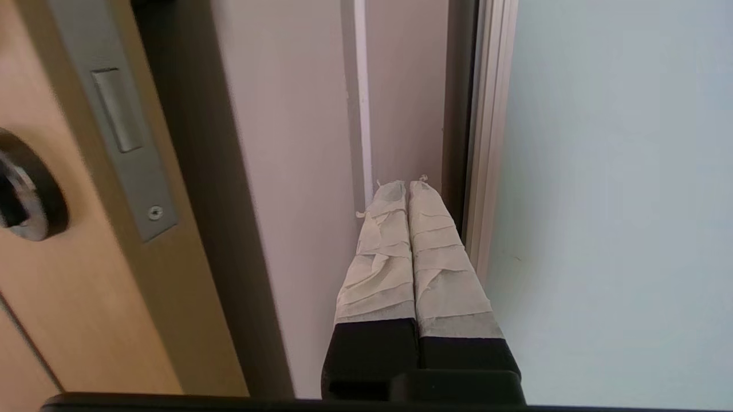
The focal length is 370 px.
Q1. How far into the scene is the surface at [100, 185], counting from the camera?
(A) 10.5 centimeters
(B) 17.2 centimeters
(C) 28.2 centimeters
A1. (B) 17.2 centimeters

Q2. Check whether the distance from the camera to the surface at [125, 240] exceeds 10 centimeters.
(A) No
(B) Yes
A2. (B) Yes

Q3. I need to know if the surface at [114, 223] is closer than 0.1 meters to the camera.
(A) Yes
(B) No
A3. (B) No

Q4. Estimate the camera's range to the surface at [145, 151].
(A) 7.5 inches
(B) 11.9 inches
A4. (A) 7.5 inches

